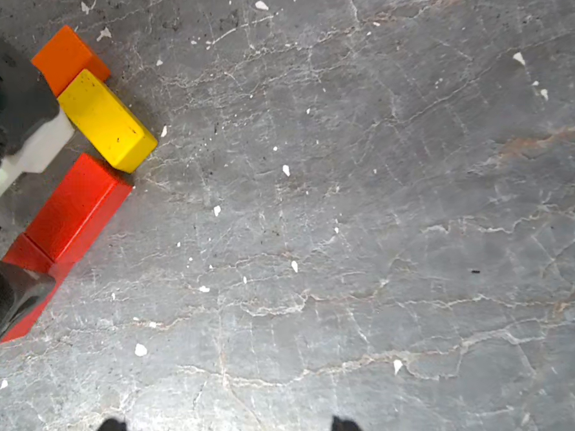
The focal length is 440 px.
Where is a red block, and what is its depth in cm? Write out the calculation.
Pixel: (64, 229)
Opposite edges: (46, 255), (110, 168)
Apparent span = √((110 − 46)² + (255 − 168)²) = 108 px
Actual span ≈ 6.2 cm
Distance from the camera = focal length × actual span ÷ apparent span = 440 × 6.2 ÷ 108 = 25.3 cm
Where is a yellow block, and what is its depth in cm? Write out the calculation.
Pixel: (121, 137)
Opposite edges: (69, 85), (142, 160)
Apparent span = √((142 − 69)² + (160 − 85)²) = 105 px
Actual span ≈ 6.3 cm
Distance from the camera = focal length × actual span ÷ apparent span = 440 × 6.3 ÷ 105 = 26.4 cm
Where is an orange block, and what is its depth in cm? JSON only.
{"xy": [64, 57], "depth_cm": 27.6}
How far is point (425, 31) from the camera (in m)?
0.273
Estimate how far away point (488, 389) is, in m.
0.248
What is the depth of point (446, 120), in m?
0.266
